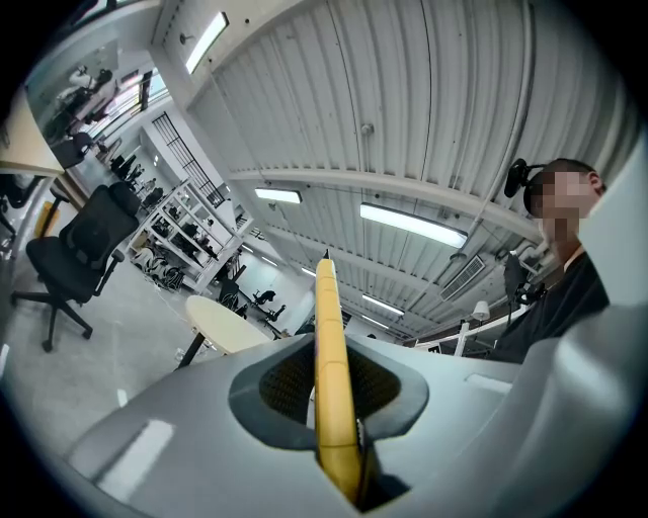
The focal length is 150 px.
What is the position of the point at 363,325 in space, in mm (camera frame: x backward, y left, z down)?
(-5991, -1735, 2836)

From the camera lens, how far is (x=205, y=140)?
2.401 metres

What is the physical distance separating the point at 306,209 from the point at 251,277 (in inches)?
192.03

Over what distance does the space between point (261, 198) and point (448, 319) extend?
19.250 feet

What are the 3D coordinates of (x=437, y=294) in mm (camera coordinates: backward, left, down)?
(-2494, -2223, 714)

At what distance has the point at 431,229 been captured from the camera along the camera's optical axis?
1357 mm

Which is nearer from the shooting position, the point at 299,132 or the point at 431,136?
the point at 431,136

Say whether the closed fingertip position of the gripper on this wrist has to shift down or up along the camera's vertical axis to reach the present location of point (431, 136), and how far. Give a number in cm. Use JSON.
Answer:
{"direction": "up", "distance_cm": 113.8}

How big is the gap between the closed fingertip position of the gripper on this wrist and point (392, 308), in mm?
4225

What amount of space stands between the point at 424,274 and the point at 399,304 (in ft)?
6.681

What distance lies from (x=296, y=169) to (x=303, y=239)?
2.085m

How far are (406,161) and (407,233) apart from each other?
41.56 inches

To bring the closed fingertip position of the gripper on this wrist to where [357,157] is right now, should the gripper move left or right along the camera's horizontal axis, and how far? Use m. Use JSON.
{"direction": "right", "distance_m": 0.404}

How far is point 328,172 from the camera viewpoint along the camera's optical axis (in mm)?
1869

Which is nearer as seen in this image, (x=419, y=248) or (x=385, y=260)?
(x=419, y=248)

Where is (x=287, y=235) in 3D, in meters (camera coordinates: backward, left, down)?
(-4.352, 1.040, -0.669)

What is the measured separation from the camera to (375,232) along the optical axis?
8.069ft

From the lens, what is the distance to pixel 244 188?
3638 mm

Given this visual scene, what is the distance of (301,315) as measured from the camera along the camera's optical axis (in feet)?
19.373

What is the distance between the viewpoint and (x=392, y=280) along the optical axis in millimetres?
3393

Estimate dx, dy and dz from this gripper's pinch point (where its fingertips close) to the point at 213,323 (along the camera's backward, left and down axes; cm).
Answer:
(-83.7, 82.8, 43.6)

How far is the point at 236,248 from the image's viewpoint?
3.970m

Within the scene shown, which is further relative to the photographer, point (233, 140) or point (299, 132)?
point (233, 140)

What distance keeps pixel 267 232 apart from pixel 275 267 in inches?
88.25

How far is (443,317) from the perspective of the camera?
10.834 ft

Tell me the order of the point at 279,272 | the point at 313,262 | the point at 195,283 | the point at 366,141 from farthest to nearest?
the point at 279,272
the point at 313,262
the point at 195,283
the point at 366,141

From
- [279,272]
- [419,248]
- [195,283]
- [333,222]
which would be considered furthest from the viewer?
[279,272]
